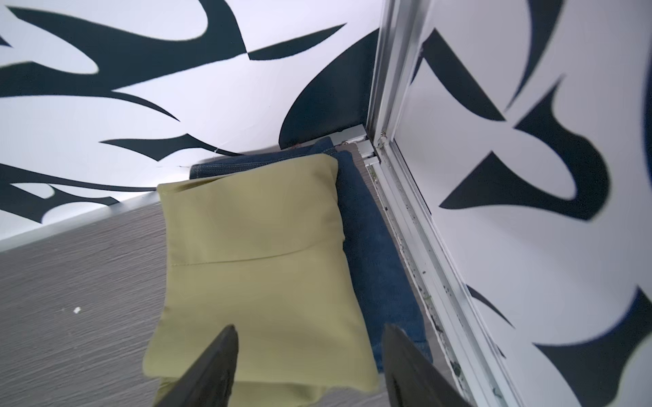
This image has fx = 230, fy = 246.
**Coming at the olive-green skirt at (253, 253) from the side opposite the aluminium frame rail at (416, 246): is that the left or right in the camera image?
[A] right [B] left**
[B] left

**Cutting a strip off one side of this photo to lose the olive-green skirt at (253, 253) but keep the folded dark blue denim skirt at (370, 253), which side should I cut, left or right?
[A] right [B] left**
[B] left

